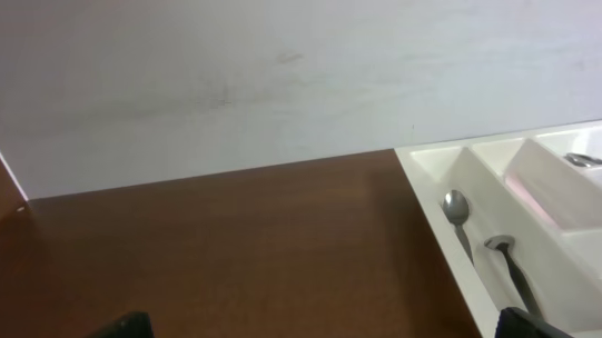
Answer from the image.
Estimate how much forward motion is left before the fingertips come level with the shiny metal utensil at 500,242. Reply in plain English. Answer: About 232 mm, forward only.
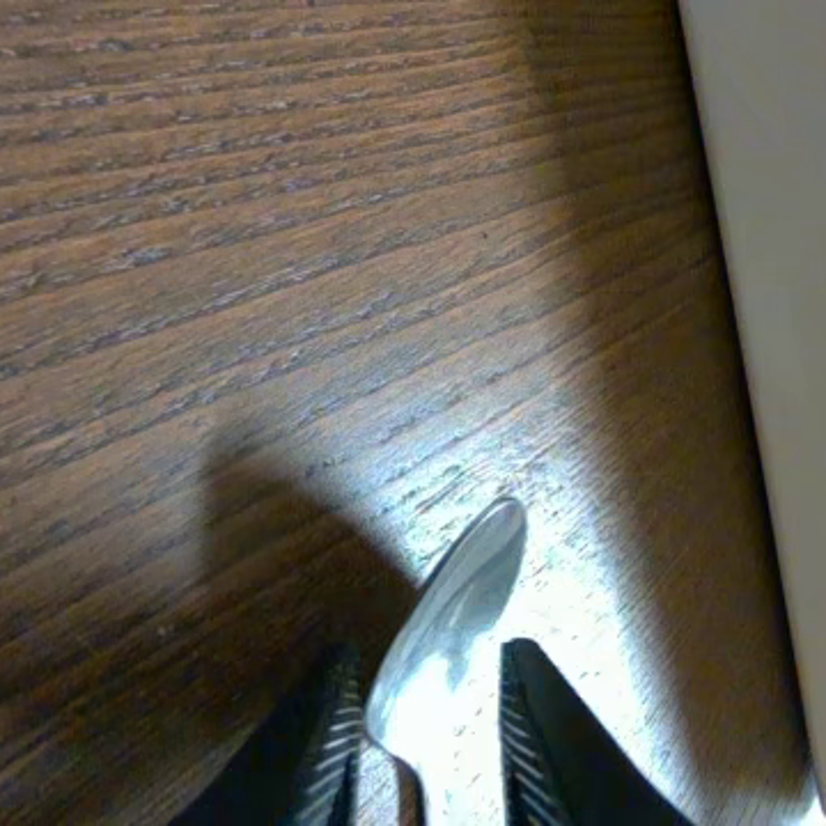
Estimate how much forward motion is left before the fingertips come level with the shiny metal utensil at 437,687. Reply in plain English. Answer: About 12 mm, forward only.
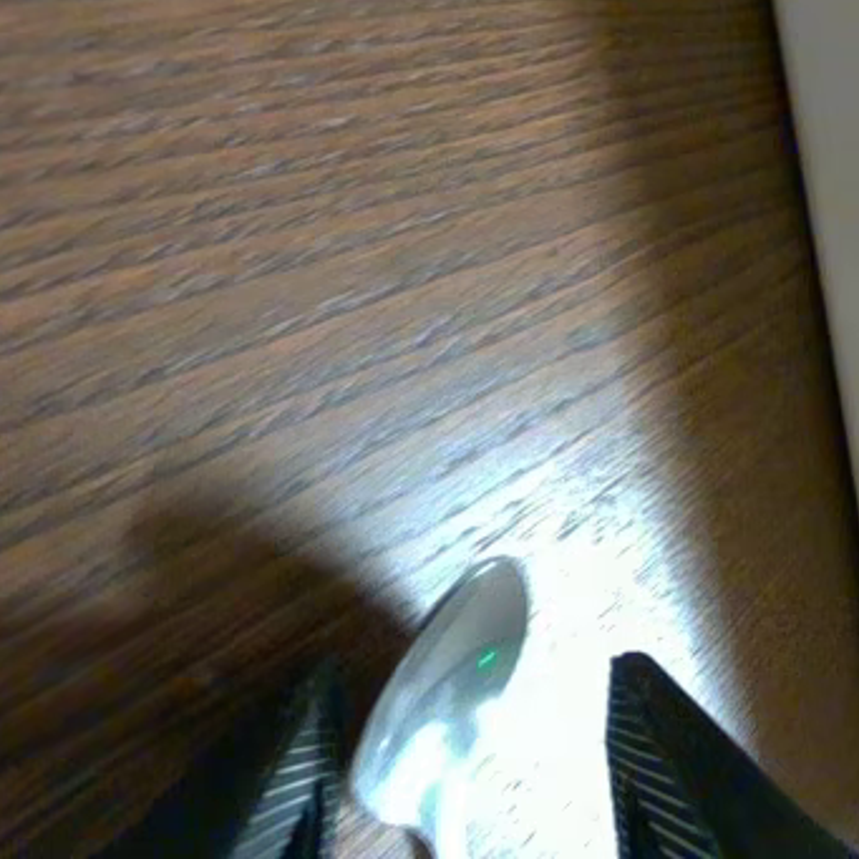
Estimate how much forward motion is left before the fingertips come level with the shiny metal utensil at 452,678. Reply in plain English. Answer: About 8 mm, forward only.
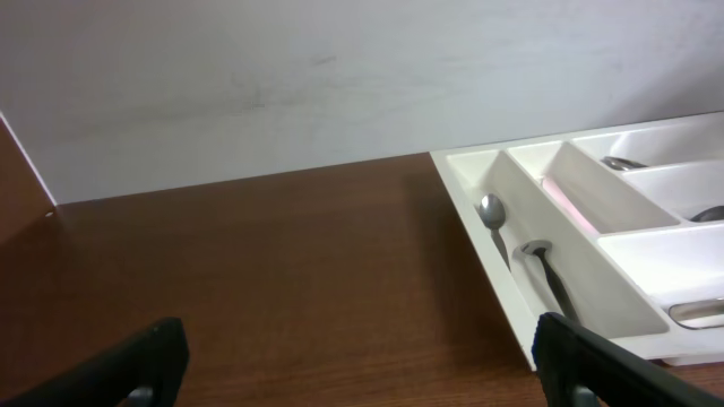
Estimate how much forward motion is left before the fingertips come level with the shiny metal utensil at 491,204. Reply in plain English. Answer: About 317 mm, forward only.
